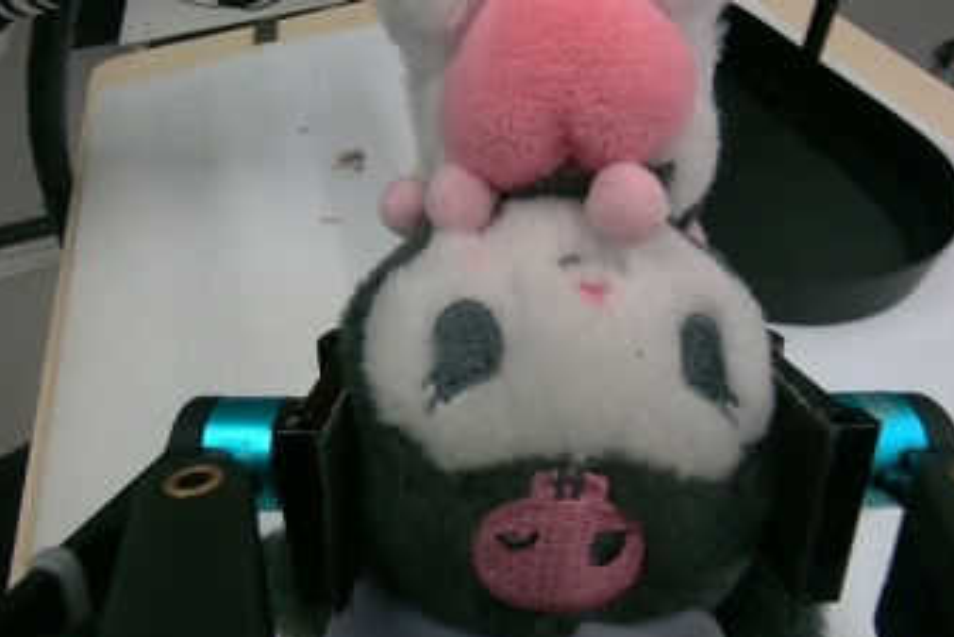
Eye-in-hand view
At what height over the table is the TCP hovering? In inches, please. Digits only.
5.5
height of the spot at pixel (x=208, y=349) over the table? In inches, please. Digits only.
0.0
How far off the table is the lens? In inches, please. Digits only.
9.2
